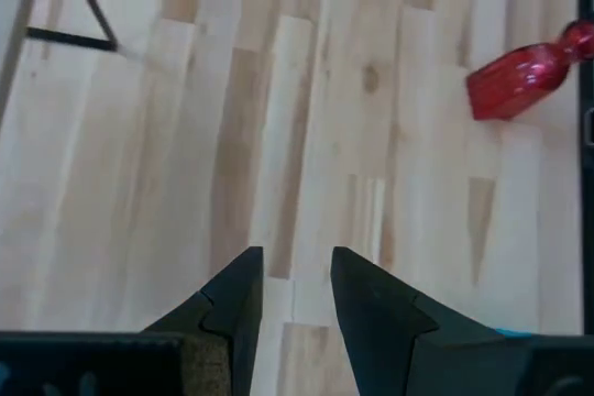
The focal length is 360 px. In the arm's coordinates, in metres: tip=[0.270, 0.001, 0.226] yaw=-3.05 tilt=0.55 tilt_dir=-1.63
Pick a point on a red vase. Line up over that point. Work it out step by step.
Red vase: at (513, 83)
Where the gripper would land: (258, 270)
Offset right in the image ≈ 0.245 m
Offset up in the image ≈ 0.177 m
Image right, in the arm's axes = (cos(yaw), sin(yaw)) = (cos(-3.05), sin(-3.05)) = (-0.996, -0.091)
Image up, in the arm's axes = (-sin(yaw), cos(yaw)) = (0.091, -0.996)
Move = offset right × image right + offset up × image up = 0.245 × (-0.996, -0.091) + 0.177 × (0.091, -0.996) = (-0.228, -0.199) m
New position = tip + move = (0.270, 0.001) + (-0.228, -0.199) = (0.042, -0.198) m
Length of the move = √((-0.228)² + (-0.199)²) = 0.303 m
Lined up already (within 0.02 m)? 0.303 ≥ 0.02, so no
